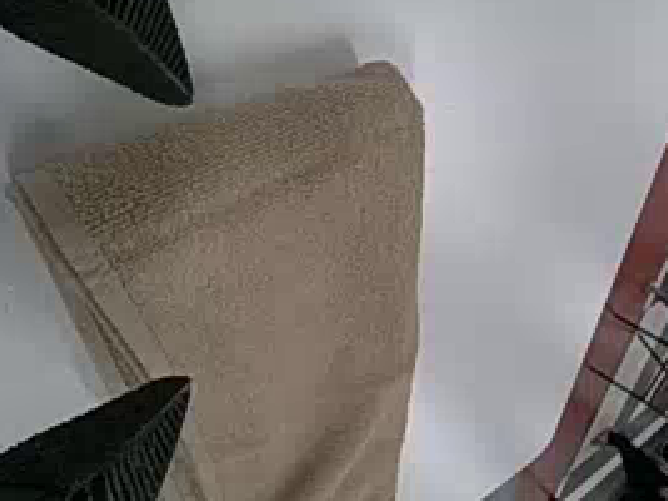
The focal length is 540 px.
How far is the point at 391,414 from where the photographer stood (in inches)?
15.33

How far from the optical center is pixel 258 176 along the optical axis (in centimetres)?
23.2

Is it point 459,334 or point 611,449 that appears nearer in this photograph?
point 459,334

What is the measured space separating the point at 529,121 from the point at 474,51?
82mm

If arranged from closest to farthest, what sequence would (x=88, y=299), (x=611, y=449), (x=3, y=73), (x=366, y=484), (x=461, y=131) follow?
(x=3, y=73) → (x=88, y=299) → (x=461, y=131) → (x=366, y=484) → (x=611, y=449)

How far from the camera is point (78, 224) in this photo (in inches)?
8.06

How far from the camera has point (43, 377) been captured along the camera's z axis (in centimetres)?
26.3

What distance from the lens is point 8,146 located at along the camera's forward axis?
201mm

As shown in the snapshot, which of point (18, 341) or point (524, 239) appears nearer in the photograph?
point (18, 341)

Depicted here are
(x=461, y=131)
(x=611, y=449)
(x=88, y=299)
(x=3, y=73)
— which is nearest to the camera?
(x=3, y=73)

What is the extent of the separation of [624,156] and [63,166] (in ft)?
1.375

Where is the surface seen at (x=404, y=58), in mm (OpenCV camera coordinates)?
(35, -96, 266)

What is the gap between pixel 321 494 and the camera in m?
0.378

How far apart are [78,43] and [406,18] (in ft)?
0.504

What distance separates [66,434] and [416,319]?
0.234 m

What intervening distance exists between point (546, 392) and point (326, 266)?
502 millimetres

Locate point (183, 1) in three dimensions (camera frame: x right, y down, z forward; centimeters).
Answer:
(-5.4, -9.1, 20.3)

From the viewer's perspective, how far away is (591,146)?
1.318 ft

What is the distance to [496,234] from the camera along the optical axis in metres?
0.398

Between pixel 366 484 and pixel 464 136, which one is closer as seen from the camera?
pixel 464 136

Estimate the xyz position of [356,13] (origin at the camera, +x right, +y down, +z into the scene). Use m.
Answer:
(0.010, -0.105, 0.240)

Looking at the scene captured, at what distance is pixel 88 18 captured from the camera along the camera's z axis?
143mm

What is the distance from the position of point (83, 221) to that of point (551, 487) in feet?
16.705
